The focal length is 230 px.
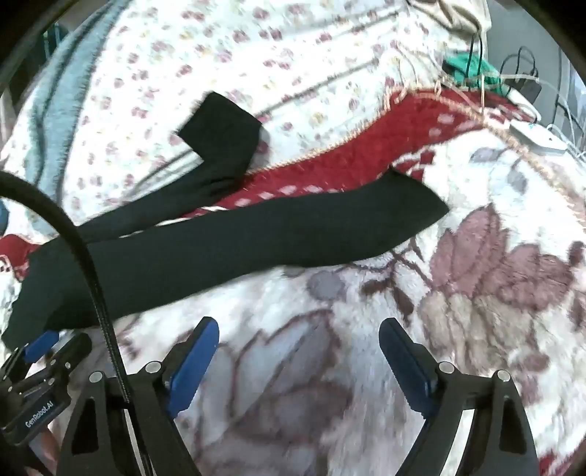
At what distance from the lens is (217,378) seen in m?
0.123

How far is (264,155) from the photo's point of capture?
0.295 metres

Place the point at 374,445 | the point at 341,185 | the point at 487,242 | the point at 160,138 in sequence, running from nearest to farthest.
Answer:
the point at 374,445 < the point at 487,242 < the point at 341,185 < the point at 160,138

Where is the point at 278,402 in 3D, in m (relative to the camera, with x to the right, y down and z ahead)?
(-0.009, 0.080, 0.108)

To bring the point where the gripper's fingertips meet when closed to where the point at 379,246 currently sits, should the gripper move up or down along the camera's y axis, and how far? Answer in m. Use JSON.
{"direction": "up", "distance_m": 0.047}

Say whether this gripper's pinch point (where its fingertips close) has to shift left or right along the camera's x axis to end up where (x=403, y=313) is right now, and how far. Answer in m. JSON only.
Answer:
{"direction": "right", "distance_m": 0.072}

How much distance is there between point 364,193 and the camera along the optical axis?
202 millimetres

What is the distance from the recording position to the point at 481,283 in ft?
0.362

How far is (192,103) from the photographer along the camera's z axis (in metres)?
0.253

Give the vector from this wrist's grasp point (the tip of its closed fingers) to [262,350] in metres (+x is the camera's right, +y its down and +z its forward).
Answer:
(-0.021, 0.020, 0.002)

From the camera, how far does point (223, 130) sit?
10.00 inches

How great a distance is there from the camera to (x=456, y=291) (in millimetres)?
130

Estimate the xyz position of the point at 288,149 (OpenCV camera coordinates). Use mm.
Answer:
(-9, -155, 291)

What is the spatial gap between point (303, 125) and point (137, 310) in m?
0.297

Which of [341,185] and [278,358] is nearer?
[278,358]

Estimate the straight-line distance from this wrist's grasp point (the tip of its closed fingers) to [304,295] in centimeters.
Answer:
2.7

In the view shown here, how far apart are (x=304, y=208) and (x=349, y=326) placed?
111 mm

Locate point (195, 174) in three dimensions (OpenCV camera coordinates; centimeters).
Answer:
(-13.4, -11.5, 26.8)

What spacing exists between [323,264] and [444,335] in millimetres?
105

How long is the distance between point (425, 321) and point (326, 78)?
12.13 inches

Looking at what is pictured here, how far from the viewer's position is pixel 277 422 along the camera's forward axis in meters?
0.101

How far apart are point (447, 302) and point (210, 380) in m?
0.171

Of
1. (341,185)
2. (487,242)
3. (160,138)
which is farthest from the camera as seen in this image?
(160,138)

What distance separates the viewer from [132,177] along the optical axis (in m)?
0.299

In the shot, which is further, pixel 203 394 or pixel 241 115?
pixel 241 115

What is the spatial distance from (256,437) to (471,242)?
0.610 feet

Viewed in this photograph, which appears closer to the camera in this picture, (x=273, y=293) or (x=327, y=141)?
(x=273, y=293)
